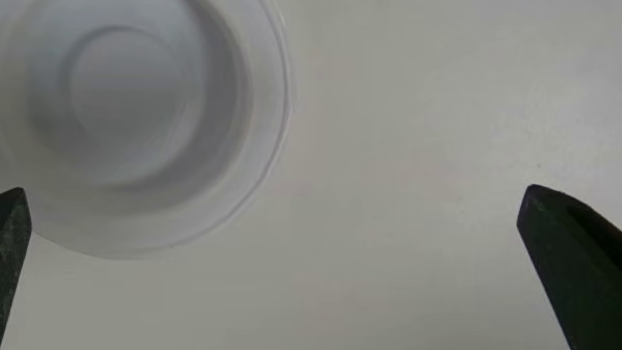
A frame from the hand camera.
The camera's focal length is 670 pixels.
1. How far back from the lens is the spot at pixel (402, 243)? In centimetres, please.
Roughly 26.5cm.
2. How much greater is the camera distance to the spot at pixel (22, 112) than to the spot at pixel (552, 250)? In centimetres, please.
Roughly 11.8cm.
3. please estimate depth for the dish at (122, 75)
In centimetres, please.
Roughly 23.7cm.
4. What's the range from the camera to the spot at pixel (353, 155)? In centimetres, please.
Roughly 25.5cm.
5. Tell me the distance from the viewpoint to the spot at pixel (291, 60). In centimetres, please.
Roughly 24.4cm.
